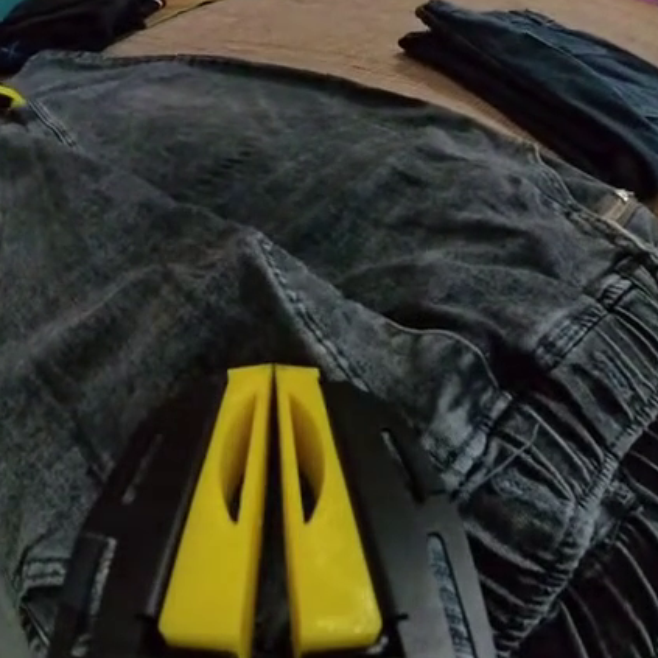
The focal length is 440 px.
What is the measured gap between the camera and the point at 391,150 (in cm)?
32.1

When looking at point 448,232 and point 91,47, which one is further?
point 91,47

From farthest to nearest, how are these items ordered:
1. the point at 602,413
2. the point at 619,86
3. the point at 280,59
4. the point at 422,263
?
the point at 280,59 → the point at 619,86 → the point at 422,263 → the point at 602,413

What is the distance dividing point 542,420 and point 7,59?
110.3 centimetres

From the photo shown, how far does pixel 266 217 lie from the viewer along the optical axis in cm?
29.2

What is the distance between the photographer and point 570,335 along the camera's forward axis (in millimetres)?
192

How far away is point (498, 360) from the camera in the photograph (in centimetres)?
18.8

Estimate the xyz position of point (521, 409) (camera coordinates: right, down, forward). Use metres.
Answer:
(0.081, 0.032, 0.173)

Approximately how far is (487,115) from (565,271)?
25.8 cm

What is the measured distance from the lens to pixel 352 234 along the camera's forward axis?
0.259 meters

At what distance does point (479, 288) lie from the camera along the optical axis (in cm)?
21.3

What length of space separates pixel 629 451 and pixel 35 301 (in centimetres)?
34.9

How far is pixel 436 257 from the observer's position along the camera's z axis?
0.757ft

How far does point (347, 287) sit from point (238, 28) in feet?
2.220

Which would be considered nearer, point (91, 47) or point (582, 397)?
point (582, 397)

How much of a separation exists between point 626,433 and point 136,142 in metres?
0.461

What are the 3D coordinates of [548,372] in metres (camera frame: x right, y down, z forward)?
(0.096, 0.017, 0.180)

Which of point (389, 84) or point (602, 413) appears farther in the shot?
point (389, 84)

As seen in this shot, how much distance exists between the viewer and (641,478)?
0.514 ft

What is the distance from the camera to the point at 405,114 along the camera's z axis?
0.359 metres

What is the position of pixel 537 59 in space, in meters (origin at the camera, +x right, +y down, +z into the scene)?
(0.215, -0.273, 0.379)

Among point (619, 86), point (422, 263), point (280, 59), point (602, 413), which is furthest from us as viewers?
point (280, 59)

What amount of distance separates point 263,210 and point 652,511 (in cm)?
28.1
